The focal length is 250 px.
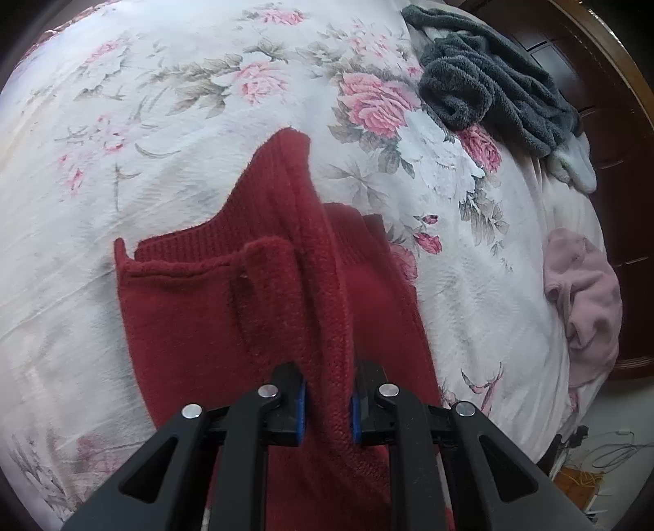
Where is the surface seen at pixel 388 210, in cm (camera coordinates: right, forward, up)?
(6.9, 27.0, 7.7)

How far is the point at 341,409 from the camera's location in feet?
0.248

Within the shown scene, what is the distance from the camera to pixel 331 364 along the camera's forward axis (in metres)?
0.081

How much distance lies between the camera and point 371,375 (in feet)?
0.270

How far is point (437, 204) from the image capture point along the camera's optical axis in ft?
0.940

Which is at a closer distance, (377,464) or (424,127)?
(377,464)

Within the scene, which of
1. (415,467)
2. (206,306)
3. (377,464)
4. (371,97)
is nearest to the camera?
(415,467)

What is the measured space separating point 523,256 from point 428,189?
0.241m

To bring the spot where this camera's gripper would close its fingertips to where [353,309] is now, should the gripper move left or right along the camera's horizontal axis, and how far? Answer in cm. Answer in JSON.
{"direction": "right", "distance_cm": 2.5}

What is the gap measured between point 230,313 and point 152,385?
8.0cm

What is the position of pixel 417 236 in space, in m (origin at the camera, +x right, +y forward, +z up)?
(0.103, 0.272, 0.048)

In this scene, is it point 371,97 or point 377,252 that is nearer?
point 377,252

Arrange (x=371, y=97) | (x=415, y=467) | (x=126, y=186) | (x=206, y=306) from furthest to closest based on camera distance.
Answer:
1. (x=371, y=97)
2. (x=126, y=186)
3. (x=206, y=306)
4. (x=415, y=467)

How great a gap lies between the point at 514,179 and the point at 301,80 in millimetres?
430

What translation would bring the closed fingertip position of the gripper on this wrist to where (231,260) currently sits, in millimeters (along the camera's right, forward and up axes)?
(-59, 17, 46)

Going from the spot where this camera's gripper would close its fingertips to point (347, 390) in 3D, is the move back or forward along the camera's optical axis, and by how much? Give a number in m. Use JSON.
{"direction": "back", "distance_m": 0.053}

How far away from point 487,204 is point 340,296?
1.175 ft

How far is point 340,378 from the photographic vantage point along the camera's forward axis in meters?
0.079

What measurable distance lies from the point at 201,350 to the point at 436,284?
0.245m

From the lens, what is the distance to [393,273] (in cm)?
25.4

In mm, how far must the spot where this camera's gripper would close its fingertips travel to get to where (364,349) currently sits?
112

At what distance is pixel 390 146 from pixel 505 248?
239 millimetres

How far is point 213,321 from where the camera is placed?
143 mm

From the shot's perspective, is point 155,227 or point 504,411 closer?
point 155,227

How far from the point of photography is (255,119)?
253 mm

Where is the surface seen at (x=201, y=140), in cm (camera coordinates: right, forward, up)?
(-14.6, 23.3, 16.1)

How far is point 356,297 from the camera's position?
242 mm
